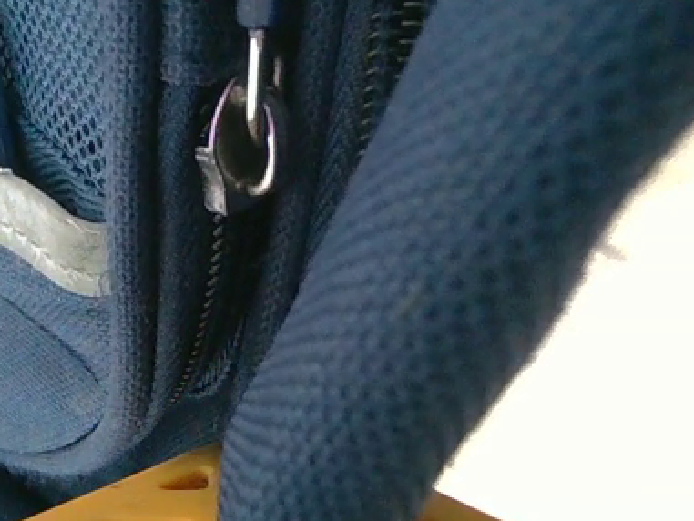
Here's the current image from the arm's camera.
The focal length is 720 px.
Is the distance from the camera to the point at column 587, row 416 smaller than the distance from the camera to the point at column 221, row 152?
Answer: no
Can you tell how far the point at column 618, row 500 is from the camera? A rough figure will do. Spell it out.
Answer: seventeen centimetres
Give me the depth of the point at column 230, row 239. A rough figure will do. Spell it out.
Answer: eight centimetres
